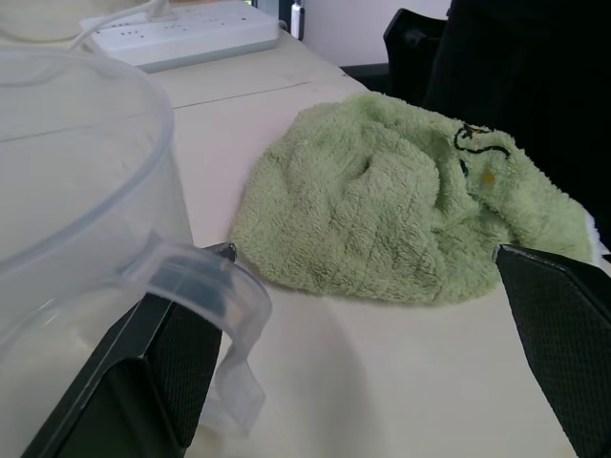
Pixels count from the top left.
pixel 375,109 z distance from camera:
226 millimeters.
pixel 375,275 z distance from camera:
168 millimeters.
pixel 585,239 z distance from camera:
198 millimeters.
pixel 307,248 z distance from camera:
168 millimeters.
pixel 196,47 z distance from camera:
370 millimeters.
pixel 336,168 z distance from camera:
195 millimeters.
